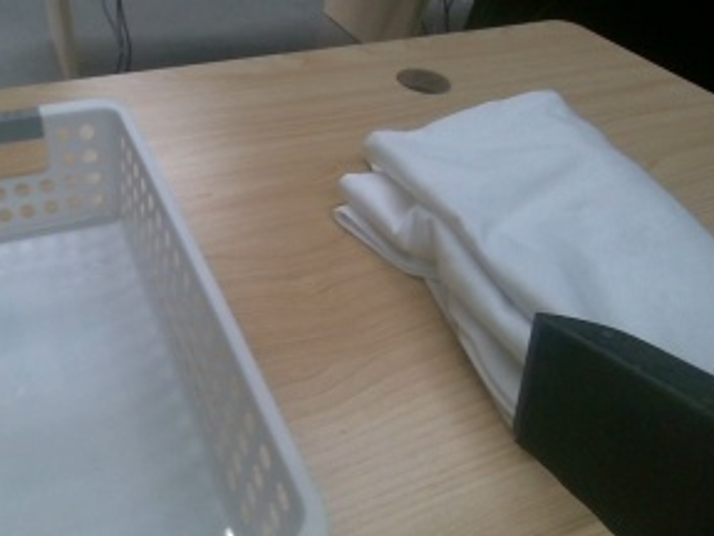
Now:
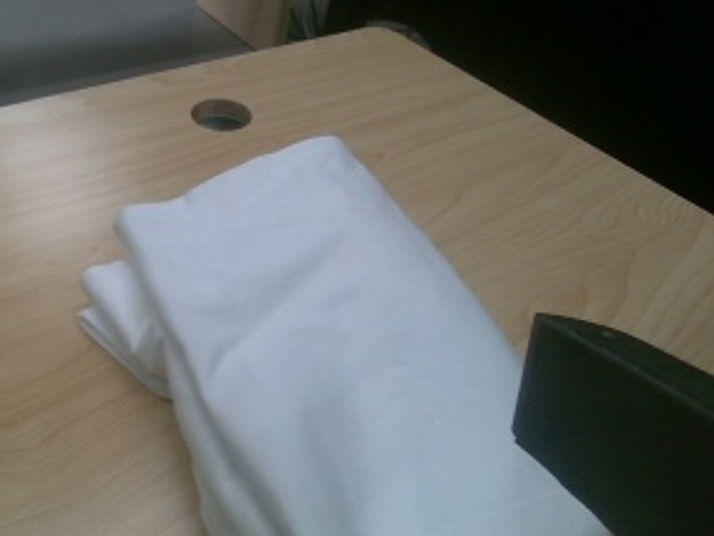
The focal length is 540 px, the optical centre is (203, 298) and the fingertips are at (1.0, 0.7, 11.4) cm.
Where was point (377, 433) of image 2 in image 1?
[621, 298]
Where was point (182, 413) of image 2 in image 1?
[452, 269]
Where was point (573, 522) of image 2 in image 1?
out of view
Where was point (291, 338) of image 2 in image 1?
[542, 226]
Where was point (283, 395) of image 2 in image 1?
[544, 259]
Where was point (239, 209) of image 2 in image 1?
[478, 138]
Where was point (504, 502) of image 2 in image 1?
out of view
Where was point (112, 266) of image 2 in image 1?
[365, 175]
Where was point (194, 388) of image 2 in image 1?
[468, 248]
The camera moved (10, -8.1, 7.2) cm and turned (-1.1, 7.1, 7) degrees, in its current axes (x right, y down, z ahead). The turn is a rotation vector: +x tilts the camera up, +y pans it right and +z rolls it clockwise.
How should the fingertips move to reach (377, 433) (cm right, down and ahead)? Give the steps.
In image 1: (621, 298)
Lens distortion: small
With the camera's turn undone = (621, 298) rotated by (1.1, -7.1, -7) degrees = (520, 245)
Parallax in y = 245 - 433 = -188 px
Pixels from centre = 245 - 298 = -53 px
Depth = (focal length * move down - pixels from centre * move ahead) / parallax = (540 * (-8.1) - (-53) * 7.2) / (-188) = (-4374 - (-381.6)) / (-188) = -3992.4 / (-188) = 21.2 cm
Right of the camera = (x - centre x) * depth / focal length = (377 - 203) * 21.2 / 540 = 6.8 cm
Down from the camera = (y - centre y) * depth / focal length = (433 - 298) * 21.2 / 540 = 5.3 cm
From the fingertips = (right, down, depth) - fingertips = (6.8, 5.3, 21.2) - (1.0, 0.7, 11.4) = (5.8, 4.6, 9.8) cm
Would the fingertips close on that exact spot? no
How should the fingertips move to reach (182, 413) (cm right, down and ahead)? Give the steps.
In image 1: (452, 269)
Lens distortion: small
With the camera's turn undone = (452, 269) rotated by (1.1, -7.1, -7) degrees = (370, 235)
Parallax in x = 370 - 182 = 188 px
Pixels from centre = 370 - 203 = 167 px
Depth = (focal length * move right - pixels from centre * move ahead) / parallax = (540 * 10 - 167 * 7.2) / 188 = (5400 - 1202.4) / 188 = 4197.6 / 188 = 22.3 cm
Right of the camera = (x - centre x) * depth / focal length = (182 - 203) * 22.3 / 540 = -0.9 cm
Down from the camera = (y - centre y) * depth / focal length = (413 - 298) * 22.3 / 540 = 4.7 cm
From the fingertips = (right, down, depth) - fingertips = (-0.9, 4.7, 22.3) - (1.0, 0.7, 11.4) = (-1.9, 4.0, 10.9) cm
Would the fingertips close on that exact spot? no
